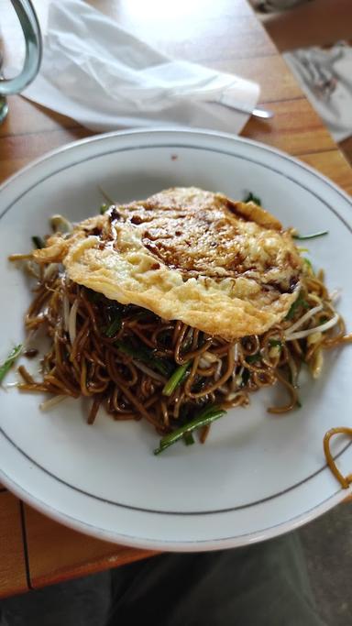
The spot at pixel (165, 64) or the chopped spring onion at pixel (191, 426): which one is nearer the camera?
Options: the chopped spring onion at pixel (191, 426) | the spot at pixel (165, 64)
the chopped spring onion at pixel (191, 426)
The egg omelette or the spot at pixel (275, 189): which one is nearer the camera?
Options: the spot at pixel (275, 189) | the egg omelette
the egg omelette
What's the depth to the spot at pixel (212, 289)?
Options: 23 centimeters | 50 centimeters
50 centimeters
Measure the chopped spring onion at pixel (191, 426) to the egg omelette at pixel (187, 260), straight line.
Options: 5 centimeters | 3 centimeters | 10 centimeters | 18 centimeters
10 centimeters
Please tell me the depth of the spot at pixel (225, 391) as seen from the camera.
Options: 52 centimeters | 31 centimeters | 89 centimeters
52 centimeters
Kindly provide the distance between the spot at pixel (275, 189) and the spot at pixel (225, 391).
Options: 16 centimeters | 11 centimeters | 8 centimeters | 23 centimeters
16 centimeters
